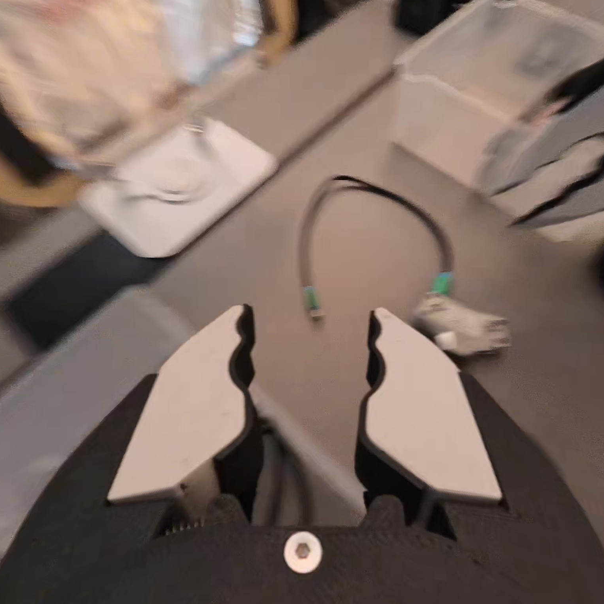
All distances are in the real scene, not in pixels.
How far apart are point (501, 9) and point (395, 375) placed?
602 mm

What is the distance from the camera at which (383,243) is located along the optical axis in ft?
1.332

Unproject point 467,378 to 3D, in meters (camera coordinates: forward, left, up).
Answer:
(0.085, -0.047, -0.022)

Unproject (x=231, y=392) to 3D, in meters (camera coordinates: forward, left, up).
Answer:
(0.083, 0.019, -0.025)

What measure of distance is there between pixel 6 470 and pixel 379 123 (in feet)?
1.987

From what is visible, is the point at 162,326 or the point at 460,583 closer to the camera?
the point at 460,583

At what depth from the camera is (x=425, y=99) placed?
39.8 cm

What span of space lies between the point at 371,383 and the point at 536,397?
0.309 m

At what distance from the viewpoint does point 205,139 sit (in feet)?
1.600

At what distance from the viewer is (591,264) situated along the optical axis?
1.237ft

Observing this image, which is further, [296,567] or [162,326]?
[162,326]

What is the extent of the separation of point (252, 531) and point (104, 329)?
10.65 inches

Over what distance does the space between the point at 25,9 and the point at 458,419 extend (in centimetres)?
35.4

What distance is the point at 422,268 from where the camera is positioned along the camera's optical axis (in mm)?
387

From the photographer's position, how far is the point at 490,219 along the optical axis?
415 millimetres

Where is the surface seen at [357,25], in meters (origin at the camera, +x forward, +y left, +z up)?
(0.619, -0.103, 0.490)

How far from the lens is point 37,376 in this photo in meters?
0.247

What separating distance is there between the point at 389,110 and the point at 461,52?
114 millimetres

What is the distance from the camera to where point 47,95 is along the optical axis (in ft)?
0.850

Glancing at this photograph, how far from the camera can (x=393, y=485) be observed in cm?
6.3
